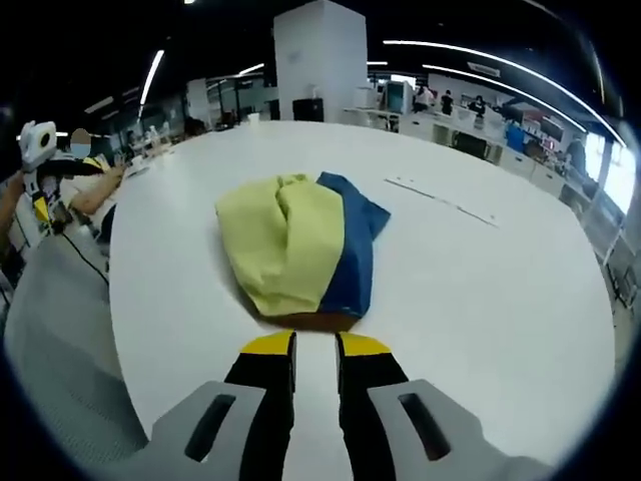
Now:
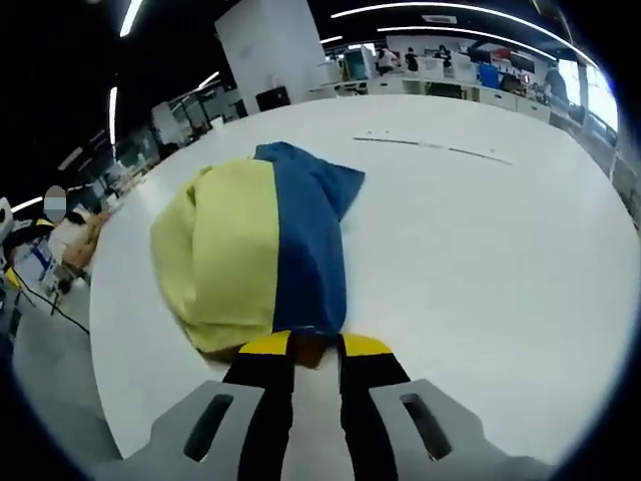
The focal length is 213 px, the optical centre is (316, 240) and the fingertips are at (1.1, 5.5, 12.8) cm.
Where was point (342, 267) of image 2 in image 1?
[371, 273]
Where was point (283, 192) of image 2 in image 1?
[348, 220]
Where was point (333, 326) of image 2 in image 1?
[363, 311]
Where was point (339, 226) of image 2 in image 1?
[372, 247]
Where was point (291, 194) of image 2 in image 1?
[353, 222]
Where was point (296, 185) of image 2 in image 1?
[355, 216]
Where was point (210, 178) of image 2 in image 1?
[295, 193]
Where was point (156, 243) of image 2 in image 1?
[226, 222]
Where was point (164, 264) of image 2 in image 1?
[241, 242]
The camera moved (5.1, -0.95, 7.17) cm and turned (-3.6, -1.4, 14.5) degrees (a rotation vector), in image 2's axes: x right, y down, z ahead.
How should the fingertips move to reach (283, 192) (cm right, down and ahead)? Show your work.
Same point in image 1: (348, 220)
Lens distortion: small
Without the rotation = (348, 220) rotated by (3.6, 1.4, -14.5) degrees = (346, 198)
Shift in x = 346 - 283 = 63 px
Pixels from centre = 346 - 316 = 30 px
Depth = (focal length * move right - pixels from centre * move ahead) / shift = (213 * 5.1 - 30 * 7.17) / 63 = (1086.3 - 215.1) / 63 = 871.2 / 63 = 13.8 cm
Right of the camera = (x - centre x) * depth / focal length = (283 - 316) * 13.8 / 213 = -2.1 cm
Down from the camera = (y - centre y) * depth / focal length = (192 - 240) * 13.8 / 213 = -3.1 cm
Offset = (right, down, depth) - fingertips = (-2.1, -3.1, 13.8) - (1.1, 5.5, 12.8) = (-3.2, -8.6, 1.0) cm
Between the fingers? no
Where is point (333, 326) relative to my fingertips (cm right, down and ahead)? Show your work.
Same point in image 1: (363, 311)
Lens distortion: too large to triangulate
Estimated depth: about 11.9 cm
Right of the camera: about 1.0 cm
Down from the camera: about 5.1 cm
Offset = (right, down, depth) - fingertips = (1.0, 5.1, 11.9) - (1.1, 5.5, 12.8) = (-0.1, -0.4, -0.9) cm
Between the fingers? yes
